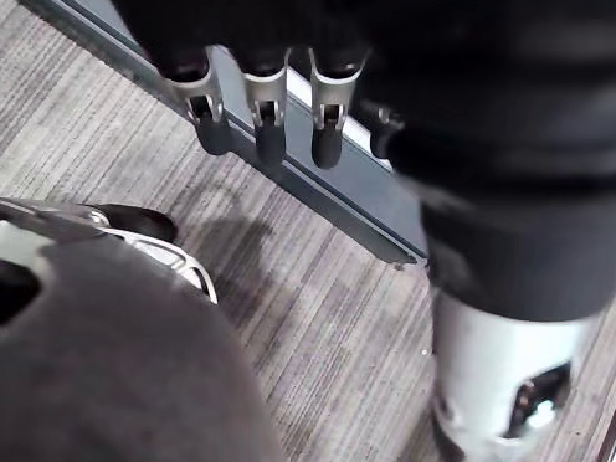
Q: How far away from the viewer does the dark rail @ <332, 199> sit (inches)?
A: Looks like 19.1 in.
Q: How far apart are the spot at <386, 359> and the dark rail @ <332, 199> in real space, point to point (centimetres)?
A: approx 30.3 cm
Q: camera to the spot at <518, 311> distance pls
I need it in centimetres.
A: The depth is 7.1 cm.
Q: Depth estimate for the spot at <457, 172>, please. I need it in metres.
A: Roughly 0.062 m from the viewpoint.
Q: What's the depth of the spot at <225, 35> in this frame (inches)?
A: It's roughly 3.2 in from the lens.
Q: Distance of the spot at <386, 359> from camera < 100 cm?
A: yes
